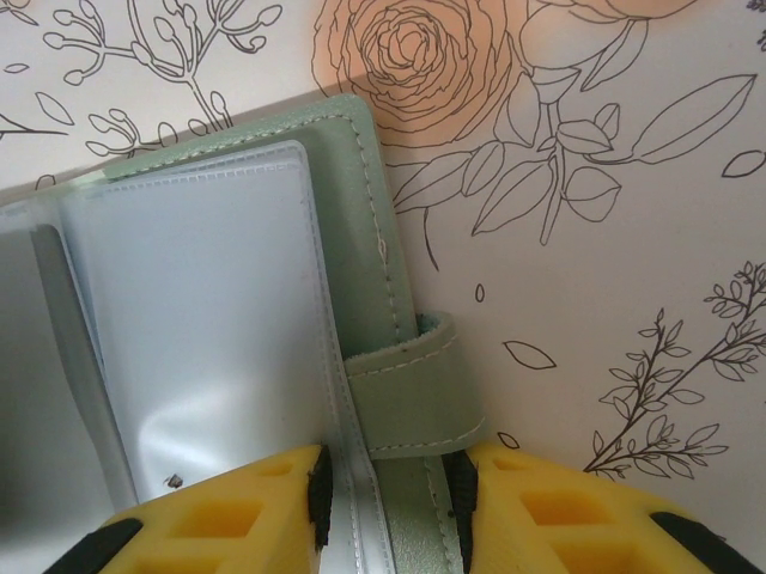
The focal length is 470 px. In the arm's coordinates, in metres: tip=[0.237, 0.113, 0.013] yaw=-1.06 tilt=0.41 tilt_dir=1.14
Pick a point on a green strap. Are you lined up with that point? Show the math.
Green strap: pixel (413, 401)
Spot straight below the gripper: (392, 464)
Gap right in the image ≈ 0.006 m
Gap up in the image ≈ 0.015 m
Image right, in the arm's axes = (cos(yaw), sin(yaw)) = (cos(-1.06), sin(-1.06)) = (0.489, -0.872)
Image up, in the arm's axes = (-sin(yaw), cos(yaw)) = (0.872, 0.489)
Move = gap right · image right + gap up · image up = 0.006 · (0.489, -0.872) + 0.015 · (0.872, 0.489) = (0.016, 0.002) m
Target = tip + move = (0.237, 0.113) + (0.016, 0.002) = (0.253, 0.115) m
Length of the move = √(0.016² + 0.002²) = 0.016 m
Lined up (within 0.02 m)? 0.016 < 0.02, so yes
